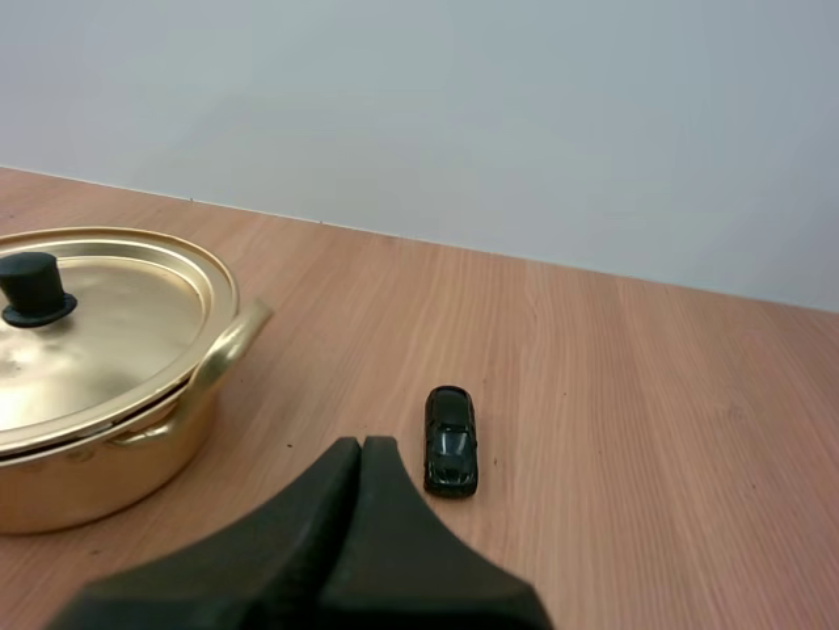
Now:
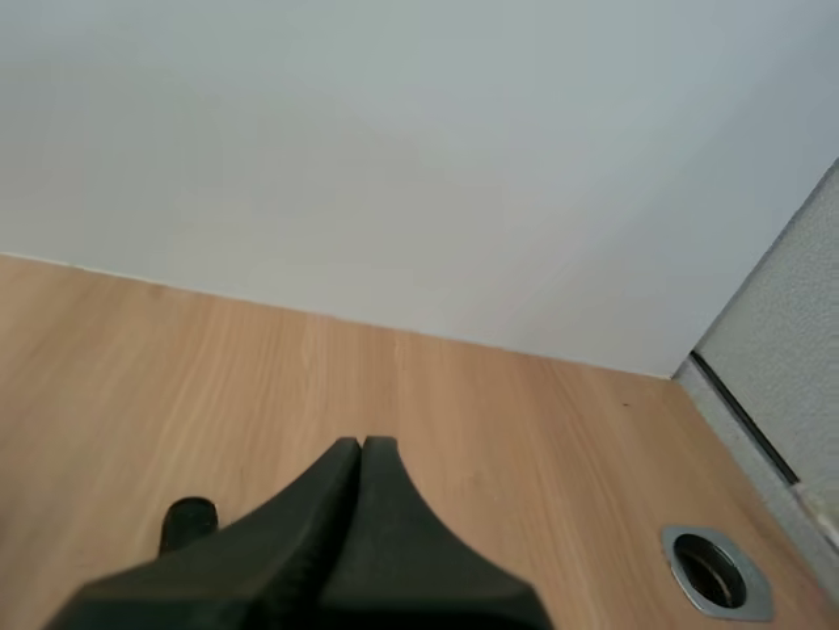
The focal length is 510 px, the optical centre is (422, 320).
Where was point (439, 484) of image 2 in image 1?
[690, 412]
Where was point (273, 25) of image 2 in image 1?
out of view
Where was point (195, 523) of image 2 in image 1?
[453, 408]
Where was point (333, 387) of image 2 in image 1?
[561, 320]
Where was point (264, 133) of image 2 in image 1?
[494, 72]
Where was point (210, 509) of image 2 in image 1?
[465, 399]
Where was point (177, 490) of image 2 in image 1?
[431, 386]
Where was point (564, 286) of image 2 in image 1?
[823, 216]
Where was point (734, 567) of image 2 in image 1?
out of view
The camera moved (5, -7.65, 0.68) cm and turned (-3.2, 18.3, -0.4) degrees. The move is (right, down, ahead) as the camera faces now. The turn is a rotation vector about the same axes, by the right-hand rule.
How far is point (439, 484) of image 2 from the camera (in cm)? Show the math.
In image 1: (690, 412)
Lens distortion: small
With the camera's turn undone = (690, 412) rotated by (3.2, -18.3, 0.4) degrees = (505, 376)
Shift in y = 376 - 484 = -108 px
Pixels from centre = 376 - 320 = 56 px
Depth = (focal length * move down - pixels from centre * move ahead) / shift = (510 * (-7.65) - 56 * 0.68) / (-108) = (-3901.5 - 38.08) / (-108) = -3939.58 / (-108) = 36.5 cm
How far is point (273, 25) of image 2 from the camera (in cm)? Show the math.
In image 1: out of view, so can't triangulate
Depth: about 33.2 cm
